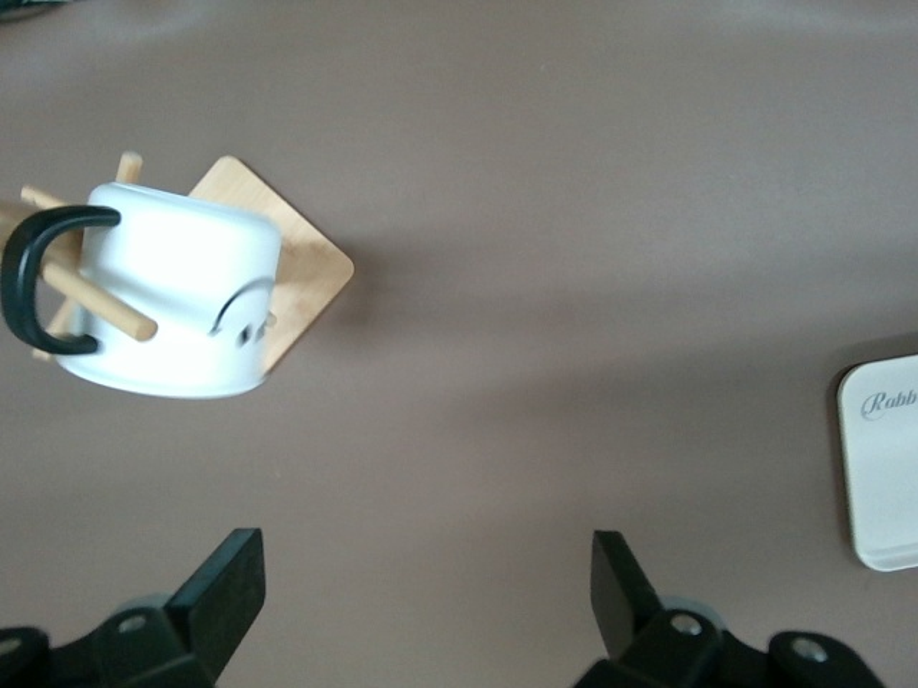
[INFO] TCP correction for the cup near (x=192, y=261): left: 11 centimetres, up: 9 centimetres
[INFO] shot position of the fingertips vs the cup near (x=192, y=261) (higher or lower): lower
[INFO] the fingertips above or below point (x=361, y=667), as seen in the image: above
